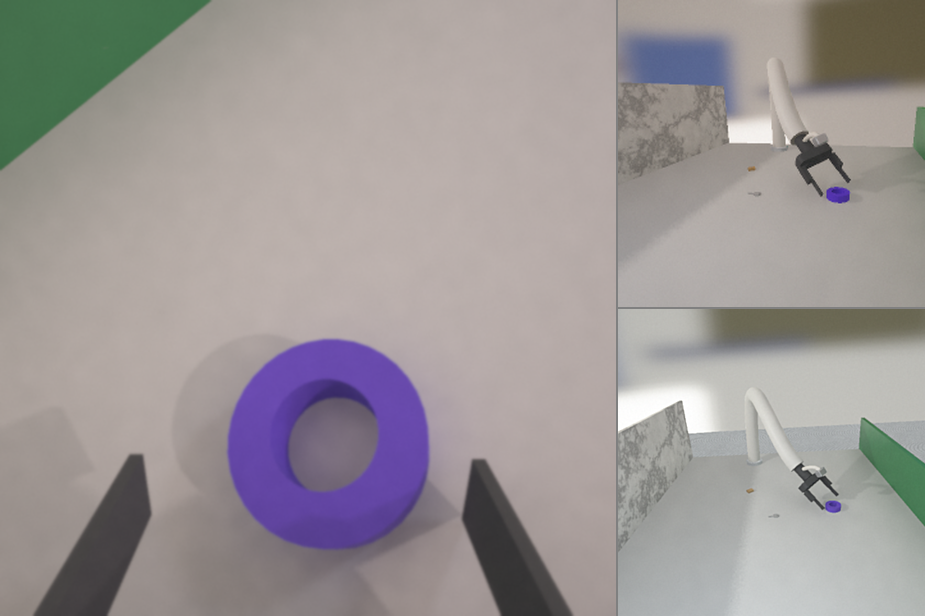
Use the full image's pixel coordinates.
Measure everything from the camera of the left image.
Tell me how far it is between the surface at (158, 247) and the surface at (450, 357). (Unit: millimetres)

142 millimetres

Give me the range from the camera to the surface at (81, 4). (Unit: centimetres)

26.3 centimetres

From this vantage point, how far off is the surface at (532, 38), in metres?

0.211 metres

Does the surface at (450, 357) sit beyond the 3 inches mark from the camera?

yes

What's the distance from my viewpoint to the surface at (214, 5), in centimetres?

31.4 centimetres

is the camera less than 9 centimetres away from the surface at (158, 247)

no

